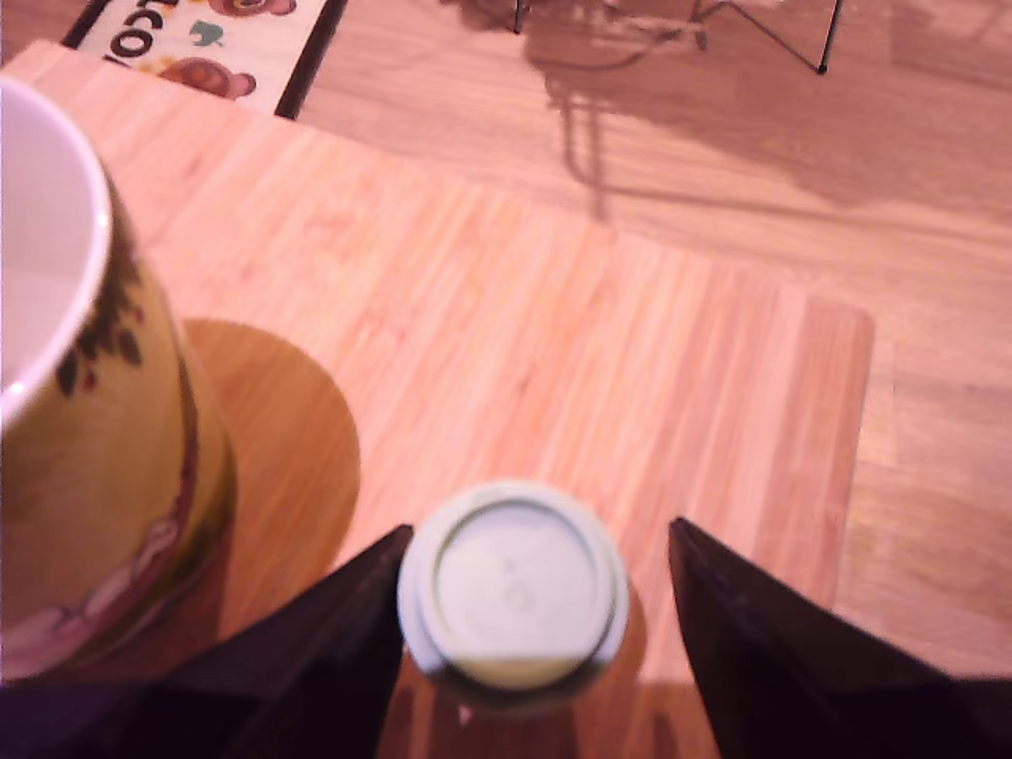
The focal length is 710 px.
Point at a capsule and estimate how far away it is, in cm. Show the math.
Pixel: (509, 587)
Edges: (488, 687), (544, 486)
Size in pixels = sqrt((544 - 488)^2 + (687 - 486)^2) = 209 px
True size: about 3.0 cm
Distance from the camera = focal length * true size / size in pixels = 710 * 3.0 / 209 = 10.2 cm
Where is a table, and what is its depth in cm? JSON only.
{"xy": [633, 364], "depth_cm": 17.9}
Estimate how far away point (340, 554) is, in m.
0.152
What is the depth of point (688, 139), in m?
1.277
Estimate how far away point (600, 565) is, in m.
0.105
